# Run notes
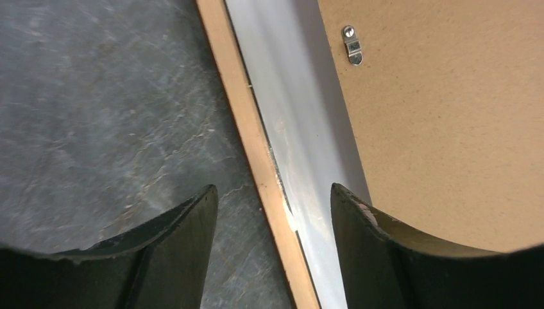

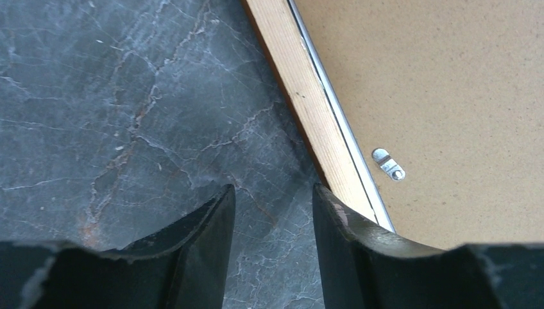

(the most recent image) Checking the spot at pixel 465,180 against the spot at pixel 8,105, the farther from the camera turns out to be the spot at pixel 465,180.
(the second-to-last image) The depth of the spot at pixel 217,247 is 21.5 centimetres.
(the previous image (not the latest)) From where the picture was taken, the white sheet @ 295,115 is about 22.4 centimetres away.
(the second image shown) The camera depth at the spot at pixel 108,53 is 13.0 centimetres.
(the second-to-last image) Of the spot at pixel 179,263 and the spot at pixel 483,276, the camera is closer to the spot at pixel 483,276.
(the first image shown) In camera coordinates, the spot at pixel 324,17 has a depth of 22.2 centimetres.
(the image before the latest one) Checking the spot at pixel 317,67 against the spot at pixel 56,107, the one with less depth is the spot at pixel 56,107.
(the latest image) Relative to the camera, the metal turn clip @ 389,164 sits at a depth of 16.1 centimetres.
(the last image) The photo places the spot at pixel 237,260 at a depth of 16.6 centimetres.
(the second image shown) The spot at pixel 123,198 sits 14.8 centimetres from the camera.
